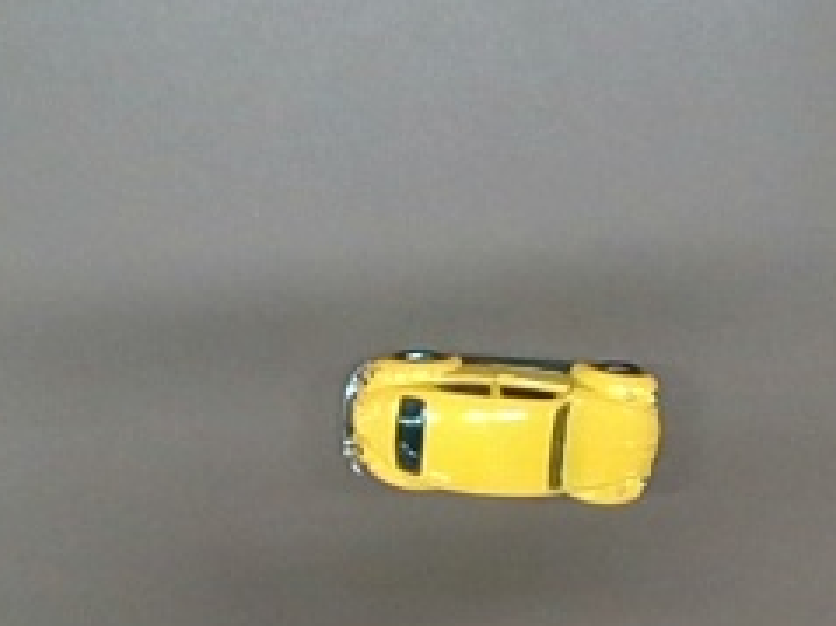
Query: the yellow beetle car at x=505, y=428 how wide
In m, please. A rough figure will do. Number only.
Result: 0.05
